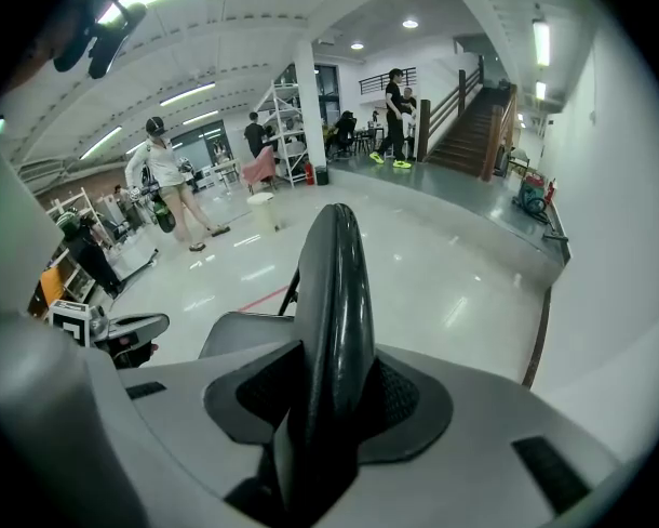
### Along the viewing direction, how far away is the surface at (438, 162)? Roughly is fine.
~2.7 metres

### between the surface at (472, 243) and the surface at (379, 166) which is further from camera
the surface at (379, 166)

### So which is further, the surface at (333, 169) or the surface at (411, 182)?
the surface at (333, 169)

